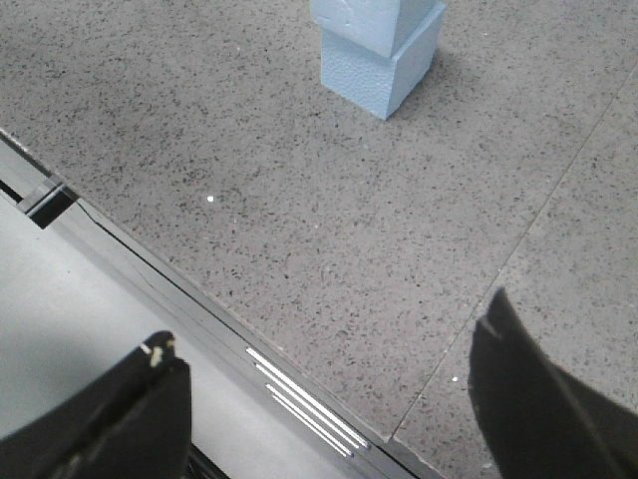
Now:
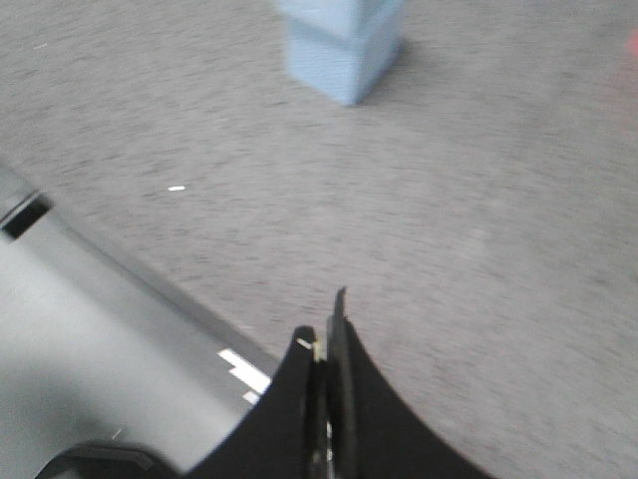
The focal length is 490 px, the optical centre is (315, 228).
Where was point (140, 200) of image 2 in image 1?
[171, 211]
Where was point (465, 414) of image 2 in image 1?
hidden
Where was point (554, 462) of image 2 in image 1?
out of view
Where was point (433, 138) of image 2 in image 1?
[470, 157]
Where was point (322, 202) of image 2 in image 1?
[356, 220]
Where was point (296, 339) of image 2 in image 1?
on the gripper
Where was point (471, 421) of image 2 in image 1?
hidden
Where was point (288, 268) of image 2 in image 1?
[321, 289]
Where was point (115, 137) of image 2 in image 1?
[146, 144]
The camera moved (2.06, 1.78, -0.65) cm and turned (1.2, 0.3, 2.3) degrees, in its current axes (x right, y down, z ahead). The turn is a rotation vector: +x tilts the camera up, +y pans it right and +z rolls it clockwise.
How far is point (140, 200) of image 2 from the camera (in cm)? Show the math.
Match in image 1: (171, 211)
Lens distortion: small
With the camera's turn undone = (171, 211) rotated by (-1.2, -0.3, -2.3) degrees = (168, 227)
Disparity in x = 168 − 140 = 28 px
Pixels from centre = 168 − 315 = -147 px
Depth = (focal length × move right − pixels from centre × move ahead) ÷ disparity = (490 × 2.06 − (-147) × (-0.65)) ÷ 28 = (1009.4 − 95.55) ÷ 28 = 913.85 ÷ 28 = 32.6 cm
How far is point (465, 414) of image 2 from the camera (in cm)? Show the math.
Match in image 1: hidden, so can't triangulate
Depth by eye ≈ 26.6 cm
